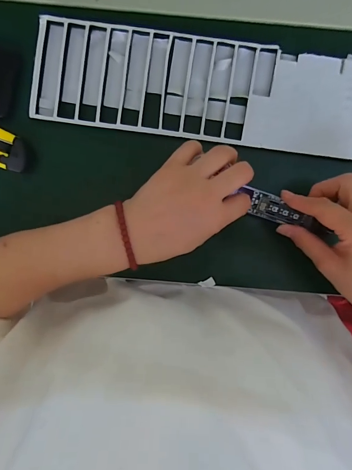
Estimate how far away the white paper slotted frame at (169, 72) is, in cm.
36.2
